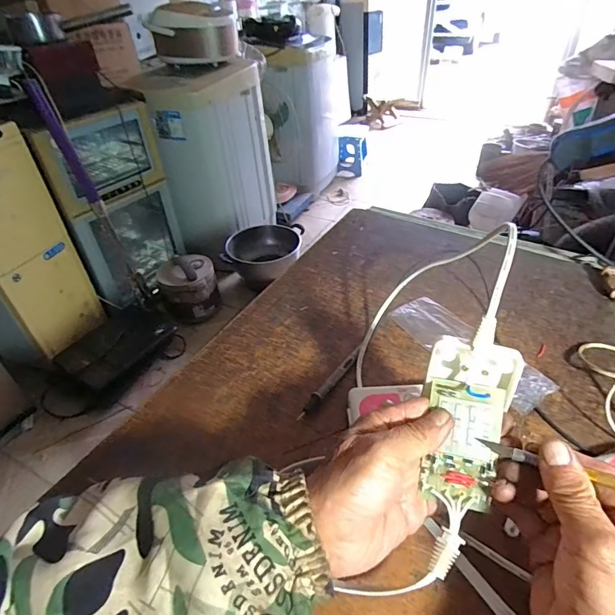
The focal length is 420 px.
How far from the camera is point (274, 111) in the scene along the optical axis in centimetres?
209.6

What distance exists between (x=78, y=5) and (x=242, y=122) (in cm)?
66.2

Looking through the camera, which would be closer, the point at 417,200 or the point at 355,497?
the point at 355,497

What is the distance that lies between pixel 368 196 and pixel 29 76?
1925 mm

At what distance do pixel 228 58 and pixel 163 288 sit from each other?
0.968 meters

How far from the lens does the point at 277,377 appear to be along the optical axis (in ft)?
1.435

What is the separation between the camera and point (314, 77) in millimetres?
2157

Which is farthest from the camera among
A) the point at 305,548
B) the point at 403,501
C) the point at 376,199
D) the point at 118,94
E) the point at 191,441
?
the point at 376,199

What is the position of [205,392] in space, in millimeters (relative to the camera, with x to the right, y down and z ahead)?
(-102, 86, 419)

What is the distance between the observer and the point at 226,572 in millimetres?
227

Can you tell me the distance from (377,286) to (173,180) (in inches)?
51.51

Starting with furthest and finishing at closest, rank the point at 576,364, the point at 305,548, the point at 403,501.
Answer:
1. the point at 576,364
2. the point at 403,501
3. the point at 305,548

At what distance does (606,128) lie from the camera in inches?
63.95

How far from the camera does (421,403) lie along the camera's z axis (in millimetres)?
303

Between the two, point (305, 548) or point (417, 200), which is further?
point (417, 200)

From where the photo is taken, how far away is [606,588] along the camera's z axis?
0.708ft

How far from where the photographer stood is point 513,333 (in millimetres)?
480

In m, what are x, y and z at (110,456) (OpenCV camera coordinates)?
(-0.174, 0.132, 0.368)

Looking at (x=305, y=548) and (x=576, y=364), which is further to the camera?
(x=576, y=364)

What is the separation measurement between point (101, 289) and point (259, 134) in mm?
938

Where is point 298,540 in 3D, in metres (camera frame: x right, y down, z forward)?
(-0.005, 0.137, 0.245)

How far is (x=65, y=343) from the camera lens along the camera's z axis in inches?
55.11

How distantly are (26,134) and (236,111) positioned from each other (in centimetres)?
78.0
